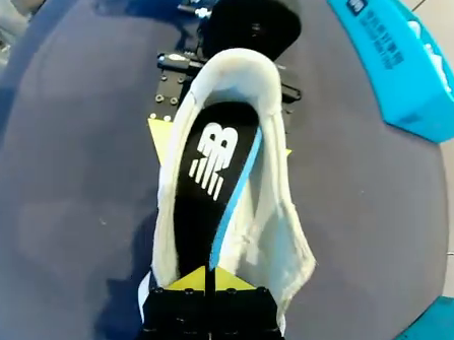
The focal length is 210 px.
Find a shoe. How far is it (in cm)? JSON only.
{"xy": [241, 177], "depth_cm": 11.3}
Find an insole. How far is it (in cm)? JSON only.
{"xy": [222, 144], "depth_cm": 12.0}
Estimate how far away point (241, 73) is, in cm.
9.7
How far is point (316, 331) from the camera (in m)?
0.195
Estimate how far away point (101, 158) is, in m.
0.189
